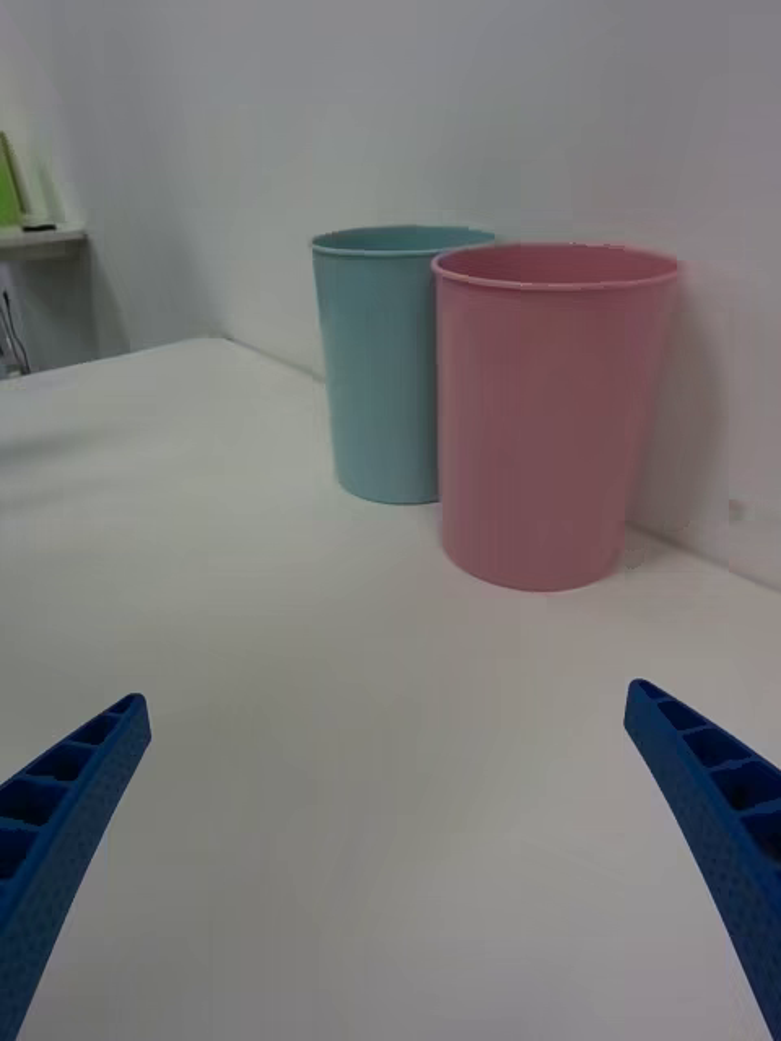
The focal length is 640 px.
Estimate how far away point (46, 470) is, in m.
0.681
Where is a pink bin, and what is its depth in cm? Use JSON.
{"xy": [545, 387], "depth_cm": 39.8}
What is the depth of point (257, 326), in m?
1.010
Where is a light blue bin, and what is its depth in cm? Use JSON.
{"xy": [375, 304], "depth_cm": 50.2}
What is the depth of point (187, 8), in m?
0.839
